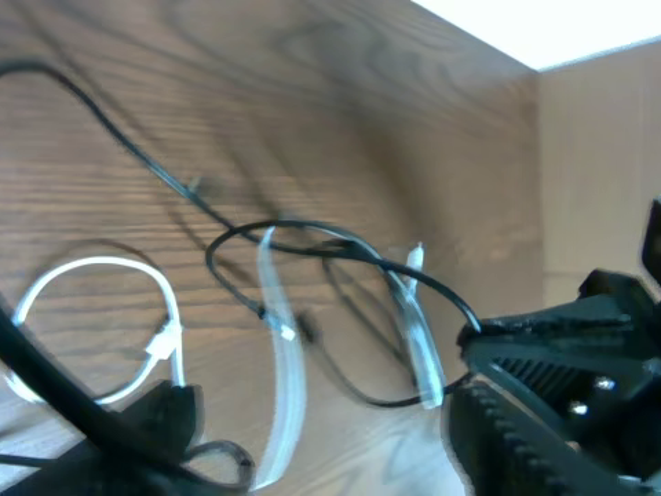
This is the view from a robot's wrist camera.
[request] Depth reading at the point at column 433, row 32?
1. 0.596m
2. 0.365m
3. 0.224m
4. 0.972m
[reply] 1
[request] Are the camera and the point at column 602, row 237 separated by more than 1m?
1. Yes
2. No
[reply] 2
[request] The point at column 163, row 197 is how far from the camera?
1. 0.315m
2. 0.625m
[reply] 1
